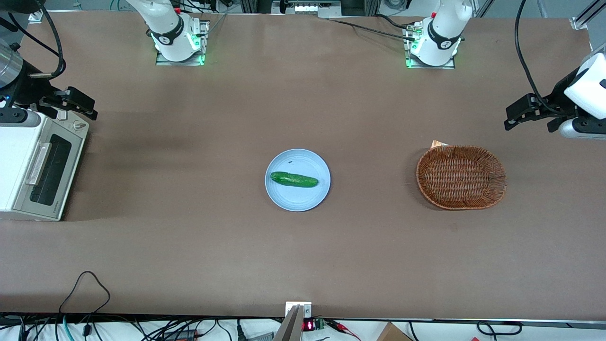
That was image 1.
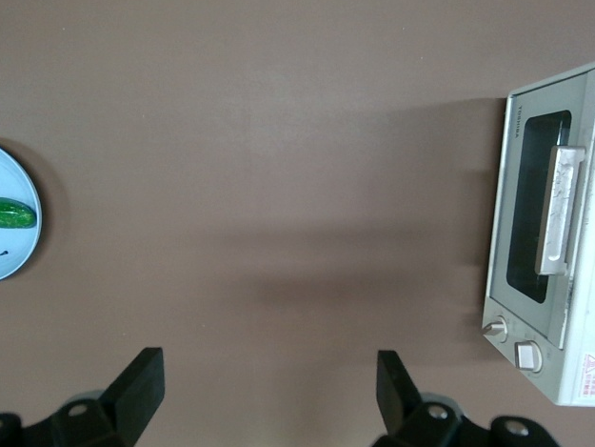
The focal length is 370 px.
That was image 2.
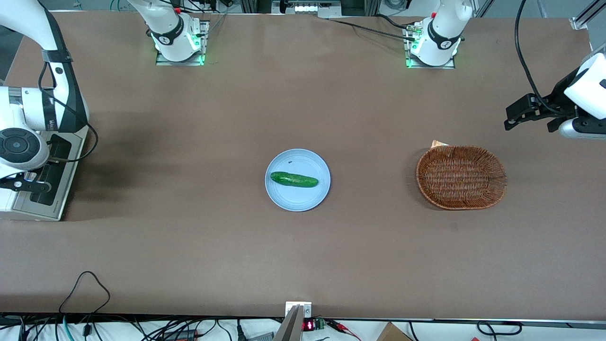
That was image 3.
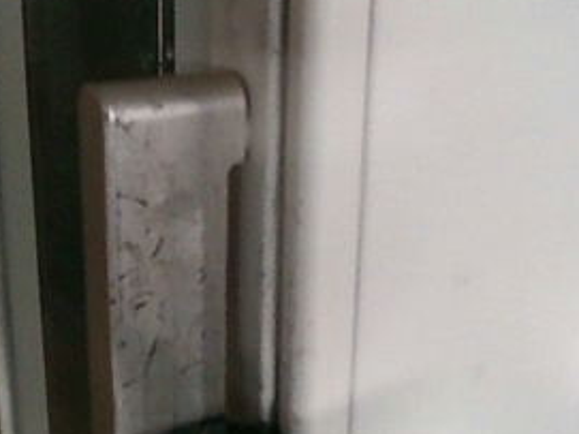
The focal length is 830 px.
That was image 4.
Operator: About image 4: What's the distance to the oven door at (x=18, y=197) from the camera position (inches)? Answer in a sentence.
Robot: From the lens, the oven door at (x=18, y=197) is about 10.4 in away.
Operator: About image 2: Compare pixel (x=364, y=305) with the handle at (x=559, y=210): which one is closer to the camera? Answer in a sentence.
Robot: Between pixel (x=364, y=305) and the handle at (x=559, y=210), the one more in the foreground is the handle at (x=559, y=210).
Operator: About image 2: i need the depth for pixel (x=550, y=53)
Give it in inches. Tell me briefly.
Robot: Pixel (x=550, y=53) lies at roughly 20.6 in from the camera.
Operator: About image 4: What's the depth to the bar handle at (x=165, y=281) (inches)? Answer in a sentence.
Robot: In camera coordinates, the bar handle at (x=165, y=281) has a depth of 5.7 in.
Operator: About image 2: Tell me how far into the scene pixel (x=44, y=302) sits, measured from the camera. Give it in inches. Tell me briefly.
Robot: The distance between the lens and pixel (x=44, y=302) is 23.4 in.
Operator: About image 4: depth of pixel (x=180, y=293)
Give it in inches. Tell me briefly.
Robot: Pixel (x=180, y=293) has a depth from the camera of 5.8 in.
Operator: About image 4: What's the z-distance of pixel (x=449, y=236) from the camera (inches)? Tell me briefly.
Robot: The camera sees pixel (x=449, y=236) at a depth of 6.4 in.
